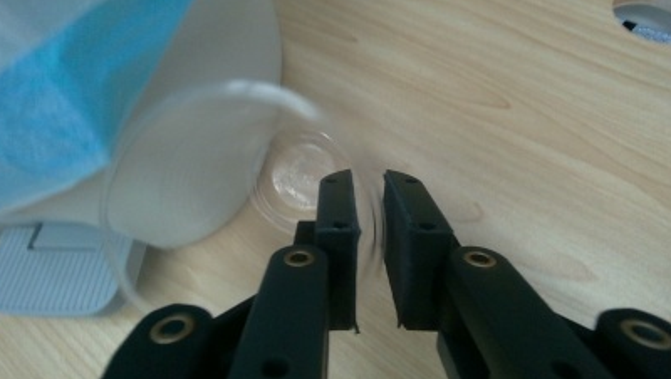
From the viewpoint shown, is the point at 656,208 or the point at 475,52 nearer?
the point at 656,208

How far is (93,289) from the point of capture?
15.1 cm

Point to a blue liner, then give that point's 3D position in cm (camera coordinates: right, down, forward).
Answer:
(52, 93), at (-5.4, -1.9, 6.9)

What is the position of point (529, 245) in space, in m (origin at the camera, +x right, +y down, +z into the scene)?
(0.087, 0.025, 0.165)

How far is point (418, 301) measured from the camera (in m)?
0.081

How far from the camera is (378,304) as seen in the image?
16.2 centimetres

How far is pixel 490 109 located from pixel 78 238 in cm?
21.1

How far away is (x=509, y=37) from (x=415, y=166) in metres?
0.101

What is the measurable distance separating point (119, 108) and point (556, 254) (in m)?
0.173

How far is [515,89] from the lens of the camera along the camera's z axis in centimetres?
19.7

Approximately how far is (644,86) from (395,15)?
0.464 feet

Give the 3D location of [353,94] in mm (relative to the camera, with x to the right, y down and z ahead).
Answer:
(10, -55, 209)

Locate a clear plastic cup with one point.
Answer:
[195, 168]

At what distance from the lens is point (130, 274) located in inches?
6.18

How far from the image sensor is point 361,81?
0.696ft

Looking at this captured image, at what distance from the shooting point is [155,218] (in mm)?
153

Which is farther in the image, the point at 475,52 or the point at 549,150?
the point at 475,52

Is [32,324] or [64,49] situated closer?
[64,49]

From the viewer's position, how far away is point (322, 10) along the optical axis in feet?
0.785
